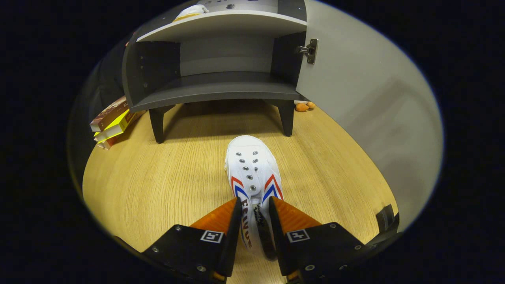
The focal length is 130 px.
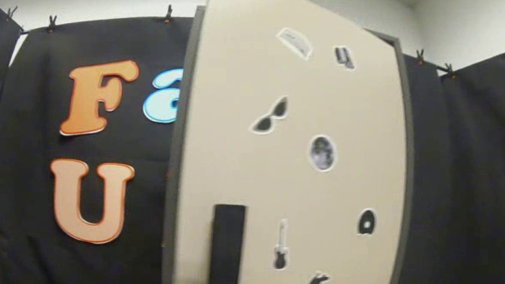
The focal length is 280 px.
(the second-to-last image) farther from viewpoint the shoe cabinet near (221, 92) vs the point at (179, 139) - the point at (179, 139)
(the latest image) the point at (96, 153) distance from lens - 741 millimetres
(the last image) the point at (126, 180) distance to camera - 727 millimetres
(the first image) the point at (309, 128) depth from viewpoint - 307 millimetres
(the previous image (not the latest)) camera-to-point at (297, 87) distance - 201 millimetres
